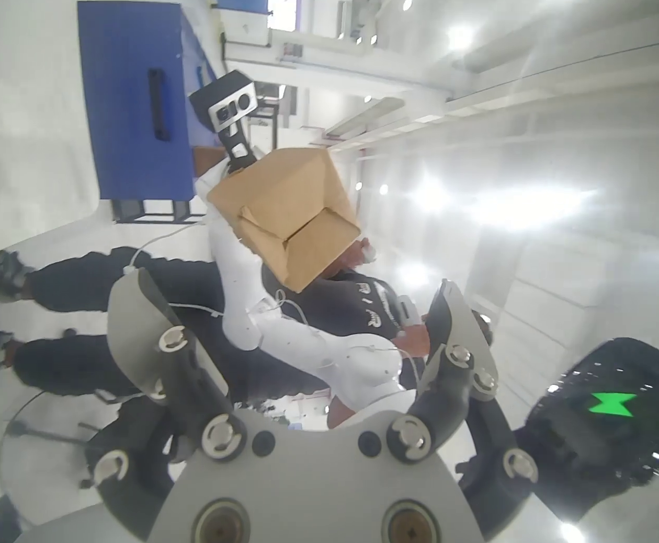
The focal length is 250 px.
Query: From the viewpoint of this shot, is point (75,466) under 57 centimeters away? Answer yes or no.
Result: No
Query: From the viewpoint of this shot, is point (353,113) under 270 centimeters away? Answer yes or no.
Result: No
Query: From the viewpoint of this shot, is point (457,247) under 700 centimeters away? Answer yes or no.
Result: Yes
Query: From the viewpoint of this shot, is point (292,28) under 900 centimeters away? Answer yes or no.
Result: Yes
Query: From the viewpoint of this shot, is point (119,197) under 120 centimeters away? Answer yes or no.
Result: Yes
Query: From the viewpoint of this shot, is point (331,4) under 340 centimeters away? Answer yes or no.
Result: No
